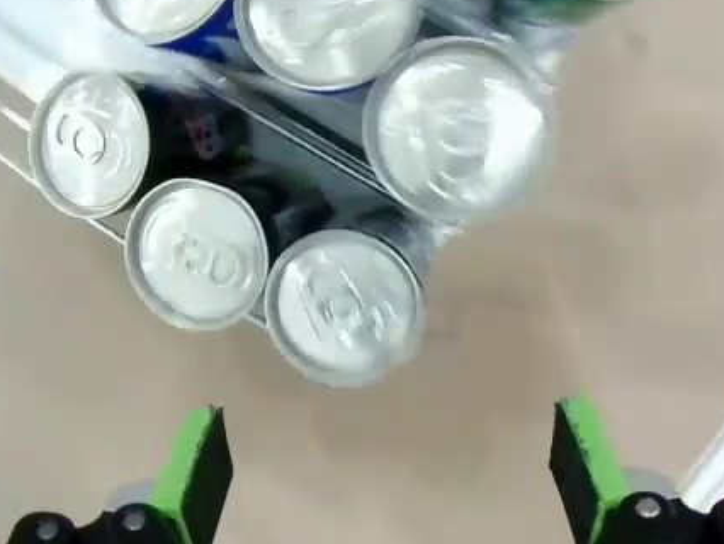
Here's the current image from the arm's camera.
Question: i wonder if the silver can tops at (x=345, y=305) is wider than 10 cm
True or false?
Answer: False.

